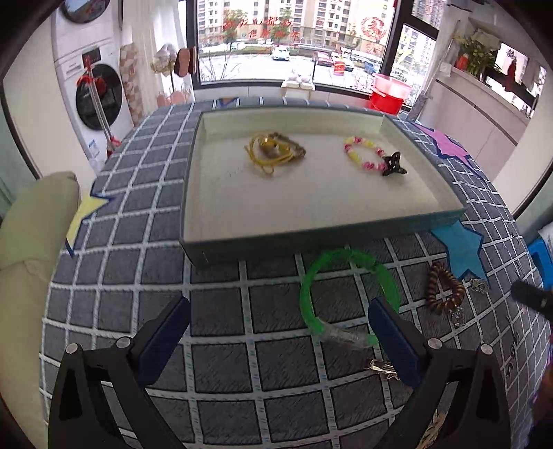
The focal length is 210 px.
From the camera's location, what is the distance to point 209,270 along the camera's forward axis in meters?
0.151

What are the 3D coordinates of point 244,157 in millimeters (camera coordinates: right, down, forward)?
(-38, -87, 224)

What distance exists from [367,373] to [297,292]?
79 millimetres

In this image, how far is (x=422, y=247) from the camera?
0.580ft

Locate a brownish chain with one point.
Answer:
(298,151)

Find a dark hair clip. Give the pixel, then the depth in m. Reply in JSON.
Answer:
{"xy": [394, 165], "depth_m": 0.222}

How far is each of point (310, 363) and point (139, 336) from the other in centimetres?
10.2

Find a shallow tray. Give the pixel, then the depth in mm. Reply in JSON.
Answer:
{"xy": [432, 214], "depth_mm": 157}

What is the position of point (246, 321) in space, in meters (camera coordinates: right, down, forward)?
(-0.021, 0.057, 0.132)

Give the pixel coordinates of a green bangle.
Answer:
(346, 294)

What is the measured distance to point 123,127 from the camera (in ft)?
3.790

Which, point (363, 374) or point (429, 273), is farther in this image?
point (429, 273)

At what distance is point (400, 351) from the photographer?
6.8 cm

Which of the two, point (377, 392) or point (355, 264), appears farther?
point (355, 264)

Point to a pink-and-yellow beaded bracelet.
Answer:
(363, 154)

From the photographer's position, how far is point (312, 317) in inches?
5.11

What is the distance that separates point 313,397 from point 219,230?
0.142 metres

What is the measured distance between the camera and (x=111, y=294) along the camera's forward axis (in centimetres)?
12.9

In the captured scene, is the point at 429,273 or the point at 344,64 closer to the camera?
the point at 429,273

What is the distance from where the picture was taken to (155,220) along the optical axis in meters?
0.173

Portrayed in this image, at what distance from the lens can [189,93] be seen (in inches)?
55.32

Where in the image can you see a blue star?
(463, 252)

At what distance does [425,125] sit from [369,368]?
230.7 cm
